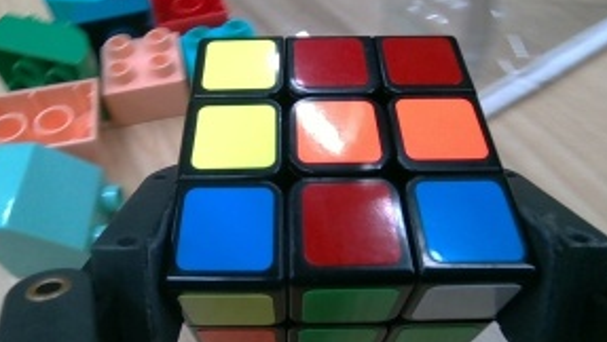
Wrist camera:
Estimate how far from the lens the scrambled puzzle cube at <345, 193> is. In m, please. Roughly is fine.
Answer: The depth is 0.08 metres.
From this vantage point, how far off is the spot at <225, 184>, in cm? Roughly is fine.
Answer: Approximately 8 centimetres.
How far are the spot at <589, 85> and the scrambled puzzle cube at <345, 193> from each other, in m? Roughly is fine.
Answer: Looks like 0.18 metres.
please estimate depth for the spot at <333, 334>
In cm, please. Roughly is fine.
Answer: 8 centimetres.
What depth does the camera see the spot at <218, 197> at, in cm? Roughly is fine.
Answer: Looks like 8 centimetres.
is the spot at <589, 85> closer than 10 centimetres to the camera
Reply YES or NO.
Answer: NO
